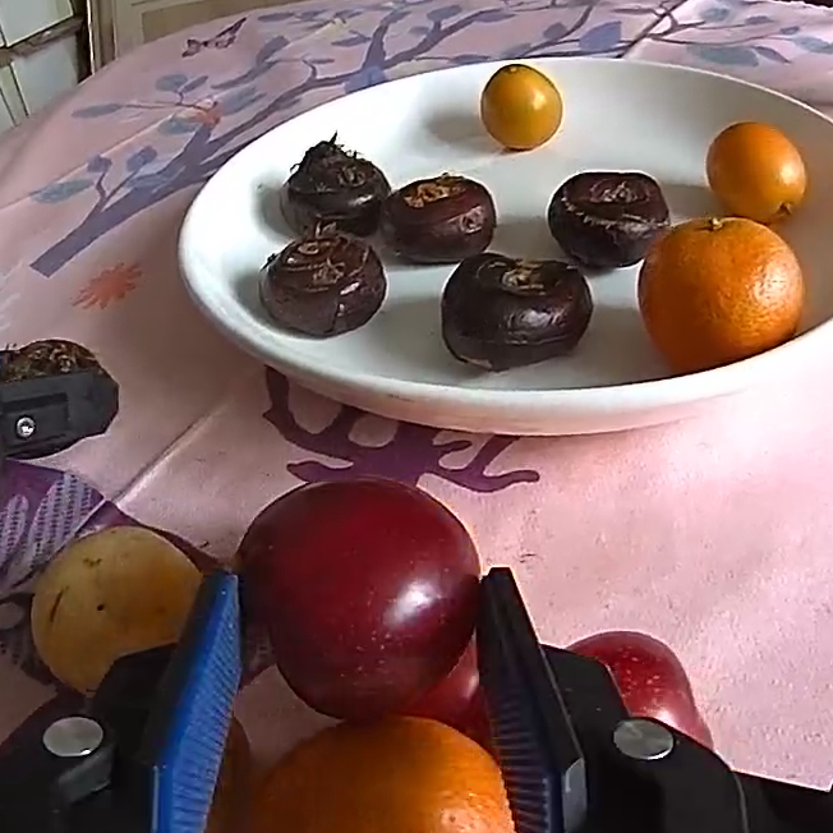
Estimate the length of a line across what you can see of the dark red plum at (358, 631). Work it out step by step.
Physical size: about 3.9 cm
Edges: (358, 479), (358, 722)
Size in the image = 722 - 479 = 243 px
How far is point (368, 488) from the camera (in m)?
0.128
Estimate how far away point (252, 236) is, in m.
0.299
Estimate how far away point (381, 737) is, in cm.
11.8
